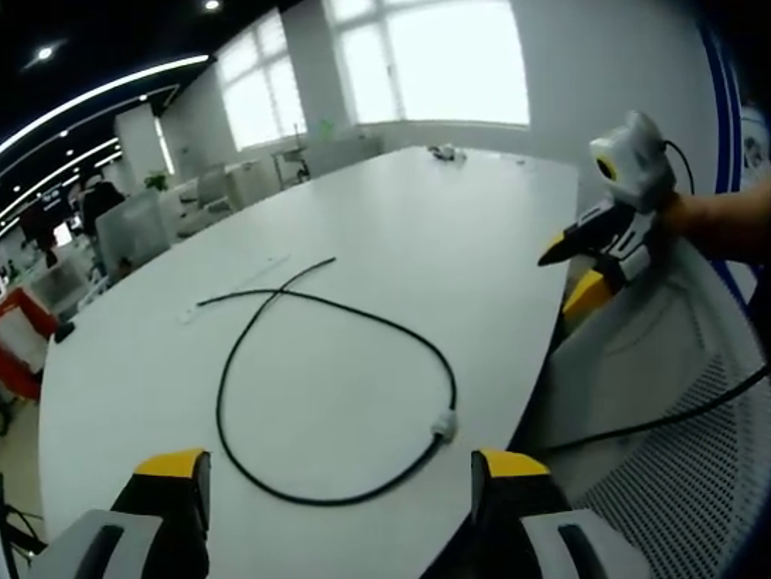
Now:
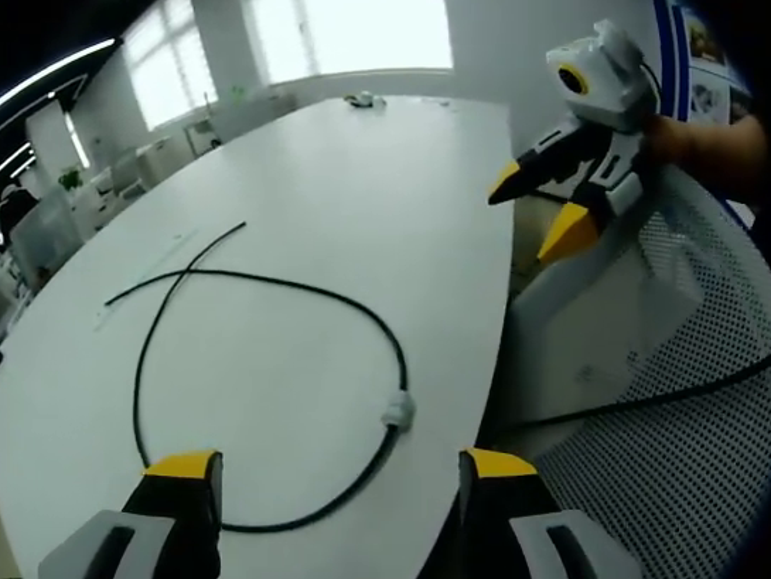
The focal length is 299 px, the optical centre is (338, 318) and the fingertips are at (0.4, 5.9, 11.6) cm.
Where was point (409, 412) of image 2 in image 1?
[454, 427]
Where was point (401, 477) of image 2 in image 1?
[438, 476]
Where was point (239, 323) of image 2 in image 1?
[324, 341]
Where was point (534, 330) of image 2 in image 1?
[573, 369]
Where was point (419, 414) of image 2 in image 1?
[462, 429]
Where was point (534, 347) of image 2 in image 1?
[571, 383]
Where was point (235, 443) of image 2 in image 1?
[304, 435]
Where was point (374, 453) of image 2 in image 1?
[420, 454]
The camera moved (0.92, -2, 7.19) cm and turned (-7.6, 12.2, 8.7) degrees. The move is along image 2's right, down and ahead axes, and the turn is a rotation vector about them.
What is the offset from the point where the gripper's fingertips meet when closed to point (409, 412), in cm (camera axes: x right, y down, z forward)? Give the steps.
In image 1: (454, 427)
Lens distortion: too large to triangulate
Estimated depth ≈ 23.4 cm
Right of the camera ≈ 5.8 cm
Down from the camera ≈ 7.8 cm
Offset = (right, down, depth) - fingertips = (5.8, 7.8, 23.4) - (0.4, 5.9, 11.6) = (5.4, 1.9, 11.8) cm
If I closed now, would that point be between the fingertips? no
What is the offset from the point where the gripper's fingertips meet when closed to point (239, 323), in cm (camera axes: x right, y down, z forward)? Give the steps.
In image 1: (324, 341)
Lens distortion: too large to triangulate
Estimated depth ≈ 34.9 cm
Right of the camera ≈ -12.0 cm
Down from the camera ≈ 0.6 cm
Offset = (right, down, depth) - fingertips = (-12.0, 0.6, 34.9) - (0.4, 5.9, 11.6) = (-12.4, -5.3, 23.3) cm
If I closed now, would that point be between the fingertips? no
